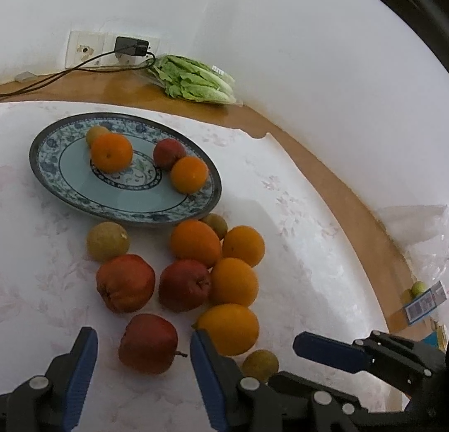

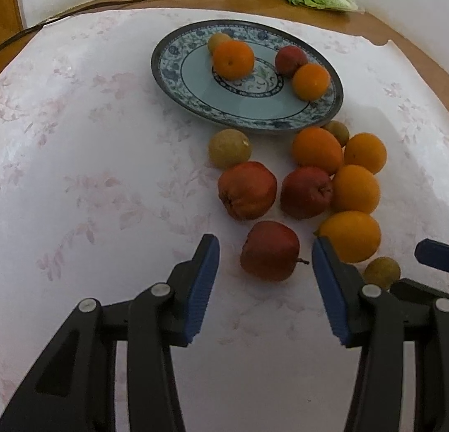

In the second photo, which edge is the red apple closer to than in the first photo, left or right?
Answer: right
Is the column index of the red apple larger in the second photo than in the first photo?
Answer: yes
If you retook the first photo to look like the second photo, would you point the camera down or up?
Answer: down
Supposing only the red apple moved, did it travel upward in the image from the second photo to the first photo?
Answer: no
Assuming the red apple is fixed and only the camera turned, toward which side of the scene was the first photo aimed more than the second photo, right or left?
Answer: right
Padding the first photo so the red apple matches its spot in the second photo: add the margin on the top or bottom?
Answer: bottom
